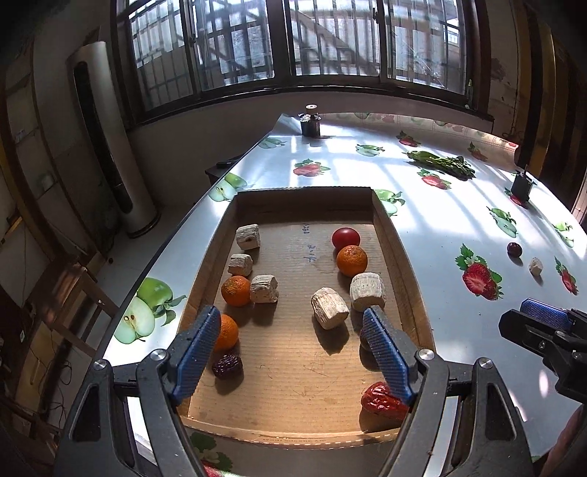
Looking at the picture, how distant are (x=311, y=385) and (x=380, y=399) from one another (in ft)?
0.193

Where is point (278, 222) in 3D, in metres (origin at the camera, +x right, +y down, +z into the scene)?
(-0.020, -0.034, 0.312)

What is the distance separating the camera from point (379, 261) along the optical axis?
0.249m

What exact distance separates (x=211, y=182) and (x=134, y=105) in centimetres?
117.4

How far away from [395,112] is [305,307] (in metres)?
1.294

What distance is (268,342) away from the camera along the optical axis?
0.190 meters

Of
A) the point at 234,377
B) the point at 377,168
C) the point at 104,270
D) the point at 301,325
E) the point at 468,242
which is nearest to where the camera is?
the point at 234,377

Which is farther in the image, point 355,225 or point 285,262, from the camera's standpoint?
point 355,225

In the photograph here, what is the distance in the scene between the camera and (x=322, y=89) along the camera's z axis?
40.79 inches

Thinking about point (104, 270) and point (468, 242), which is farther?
point (104, 270)

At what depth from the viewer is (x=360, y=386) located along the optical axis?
0.153 meters

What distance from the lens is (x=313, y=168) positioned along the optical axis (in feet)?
1.451

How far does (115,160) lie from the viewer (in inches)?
46.74

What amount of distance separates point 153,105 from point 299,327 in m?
2.090

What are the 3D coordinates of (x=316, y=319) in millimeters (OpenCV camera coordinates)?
(22, 67, 203)

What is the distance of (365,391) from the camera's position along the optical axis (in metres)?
0.139

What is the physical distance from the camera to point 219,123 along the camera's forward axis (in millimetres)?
1260
